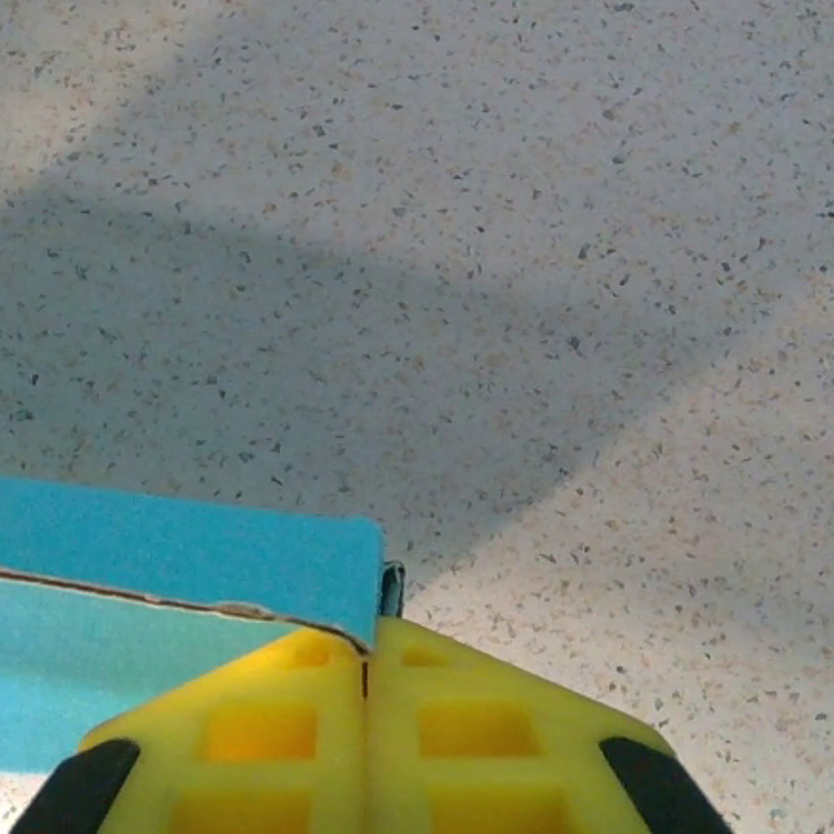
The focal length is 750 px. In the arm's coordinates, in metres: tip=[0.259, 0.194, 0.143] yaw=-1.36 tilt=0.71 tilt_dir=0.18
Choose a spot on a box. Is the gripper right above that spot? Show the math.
Box: pixel (10, 625)
Where the gripper would land: (356, 611)
Offset right in the image ≈ -0.053 m
Offset up in the image ≈ 0.003 m
Image right, in the arm's axes = (cos(yaw), sin(yaw)) = (cos(-1.36), sin(-1.36)) = (0.209, -0.978)
Image up, in the arm's axes = (-sin(yaw), cos(yaw)) = (0.978, 0.209)
Move = offset right * image right + offset up * image up = -0.053 * (0.209, -0.978) + 0.003 * (0.978, 0.209) = (-0.008, 0.052) m
New position = tip + move = (0.259, 0.194) + (-0.008, 0.052) = (0.251, 0.246) m
Length of the move = sqrt((-0.008)^2 + 0.052^2) = 0.053 m
Lined up (within 0.02 m)? 0.053 >= 0.02, so no
